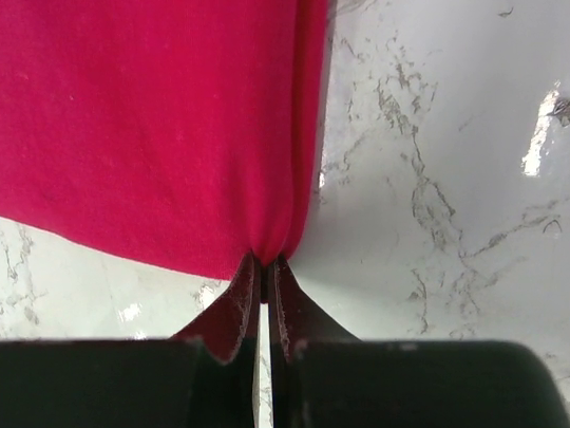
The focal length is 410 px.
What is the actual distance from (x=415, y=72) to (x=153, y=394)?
0.336 feet

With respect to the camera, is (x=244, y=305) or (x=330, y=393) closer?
(x=330, y=393)

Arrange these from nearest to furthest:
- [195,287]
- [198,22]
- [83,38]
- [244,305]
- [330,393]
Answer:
[330,393]
[244,305]
[198,22]
[83,38]
[195,287]

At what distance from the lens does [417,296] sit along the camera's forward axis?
5.33 inches

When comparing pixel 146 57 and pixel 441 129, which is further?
pixel 146 57

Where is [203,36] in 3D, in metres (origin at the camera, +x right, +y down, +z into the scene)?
(-0.024, -0.052, 0.118)

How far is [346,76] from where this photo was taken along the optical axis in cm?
11.6

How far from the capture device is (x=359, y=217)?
0.132m

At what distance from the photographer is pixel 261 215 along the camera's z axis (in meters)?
0.134

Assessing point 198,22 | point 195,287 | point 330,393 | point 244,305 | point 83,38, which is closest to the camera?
point 330,393

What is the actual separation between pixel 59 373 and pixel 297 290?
0.080m

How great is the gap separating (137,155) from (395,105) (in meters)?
0.093

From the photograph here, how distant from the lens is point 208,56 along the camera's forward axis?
0.394 ft

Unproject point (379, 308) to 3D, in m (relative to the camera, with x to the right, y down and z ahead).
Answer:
(0.032, 0.032, 0.143)

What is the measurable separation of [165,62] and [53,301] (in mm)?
173

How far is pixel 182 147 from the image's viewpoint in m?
0.140

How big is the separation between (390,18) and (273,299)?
3.06 inches

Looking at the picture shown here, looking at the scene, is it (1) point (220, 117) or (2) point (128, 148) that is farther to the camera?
(2) point (128, 148)

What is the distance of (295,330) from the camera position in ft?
0.271

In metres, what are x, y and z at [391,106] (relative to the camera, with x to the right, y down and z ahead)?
(0.029, -0.030, 0.114)

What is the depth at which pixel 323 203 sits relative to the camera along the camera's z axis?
0.135m

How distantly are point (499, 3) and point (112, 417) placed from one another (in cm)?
11.0

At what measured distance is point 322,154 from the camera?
0.128 m
